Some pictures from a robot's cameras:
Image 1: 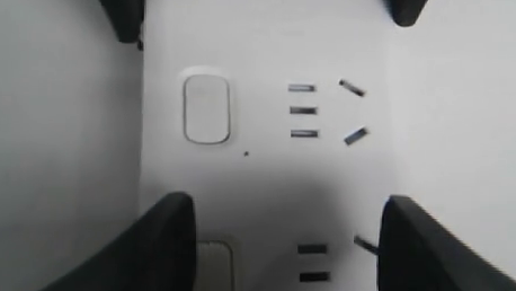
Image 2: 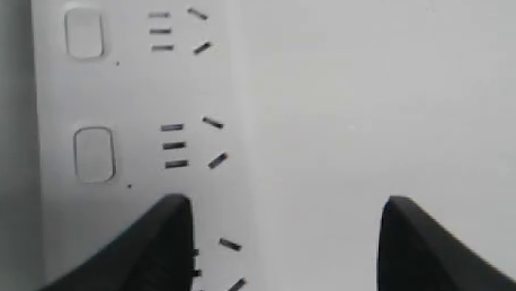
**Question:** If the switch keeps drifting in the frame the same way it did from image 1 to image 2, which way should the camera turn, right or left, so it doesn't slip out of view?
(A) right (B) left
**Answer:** (B)

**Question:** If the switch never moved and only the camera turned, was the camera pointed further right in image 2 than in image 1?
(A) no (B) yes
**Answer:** (B)

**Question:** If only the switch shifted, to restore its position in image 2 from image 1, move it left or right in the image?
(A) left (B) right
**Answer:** (A)

